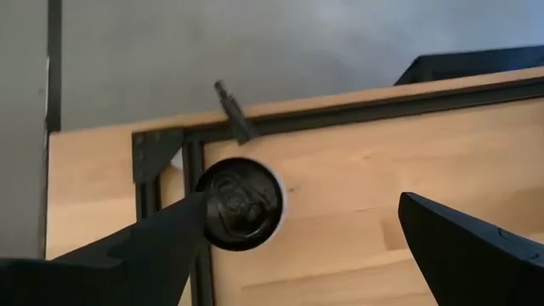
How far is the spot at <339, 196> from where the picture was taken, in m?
Approximately 0.312 metres.

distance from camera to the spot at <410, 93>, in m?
The depth is 0.325 metres.

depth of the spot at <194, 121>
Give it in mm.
Somewhere near 328 millimetres.

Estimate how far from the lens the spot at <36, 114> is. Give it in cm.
Estimated at 116.5 centimetres.

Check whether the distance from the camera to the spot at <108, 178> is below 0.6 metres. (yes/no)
Yes.

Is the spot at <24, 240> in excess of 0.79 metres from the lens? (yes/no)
Yes.

